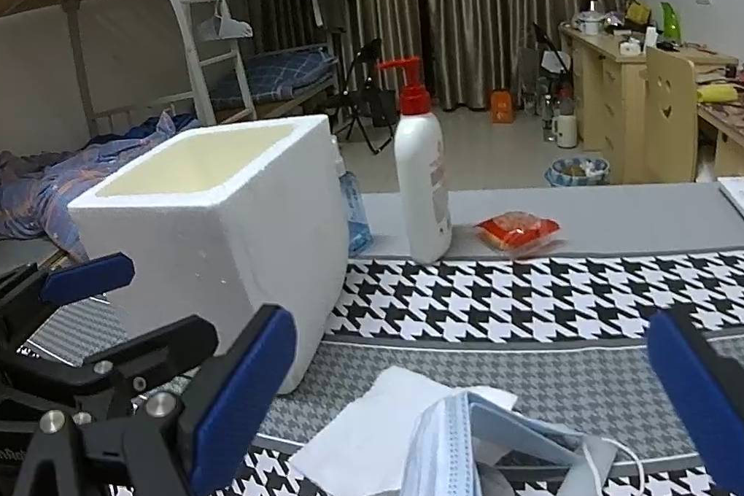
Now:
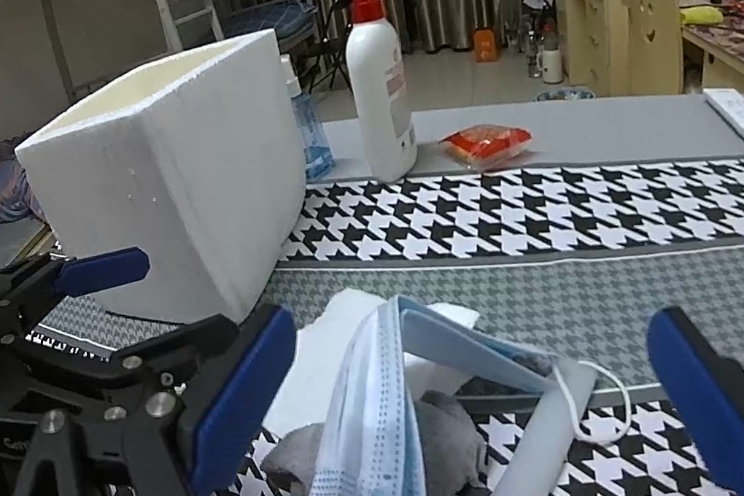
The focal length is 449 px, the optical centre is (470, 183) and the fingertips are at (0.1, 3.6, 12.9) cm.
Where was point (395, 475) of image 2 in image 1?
out of view
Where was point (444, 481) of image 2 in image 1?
out of view
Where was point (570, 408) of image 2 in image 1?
[594, 478]
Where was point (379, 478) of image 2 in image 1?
out of view
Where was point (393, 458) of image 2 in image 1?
out of view
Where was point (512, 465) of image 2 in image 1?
out of view
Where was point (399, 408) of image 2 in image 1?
[468, 482]
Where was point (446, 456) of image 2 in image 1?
out of view
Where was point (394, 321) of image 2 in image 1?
[463, 412]
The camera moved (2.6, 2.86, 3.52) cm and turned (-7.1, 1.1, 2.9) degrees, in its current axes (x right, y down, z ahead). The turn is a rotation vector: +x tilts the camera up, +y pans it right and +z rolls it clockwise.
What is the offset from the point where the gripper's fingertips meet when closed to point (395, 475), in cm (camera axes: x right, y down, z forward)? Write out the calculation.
In image 1: out of view, so can't triangulate
Depth by eye: about 12.2 cm
Right of the camera: about -2.4 cm
Down from the camera: about 9.5 cm
From the fingertips = (right, down, depth) - fingertips = (-2.4, 9.5, 12.2) - (0.1, 3.6, 12.9) = (-2.5, 5.9, -0.7) cm
Would closing now pinch that exact spot? no
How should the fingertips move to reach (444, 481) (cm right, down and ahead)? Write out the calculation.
In image 1: out of view, so can't triangulate
Depth by eye: about 16.0 cm
Right of the camera: about -1.1 cm
Down from the camera: about 12.7 cm
From the fingertips = (right, down, depth) - fingertips = (-1.1, 12.7, 16.0) - (0.1, 3.6, 12.9) = (-1.2, 9.1, 3.1) cm
Would closing now pinch that exact spot? no
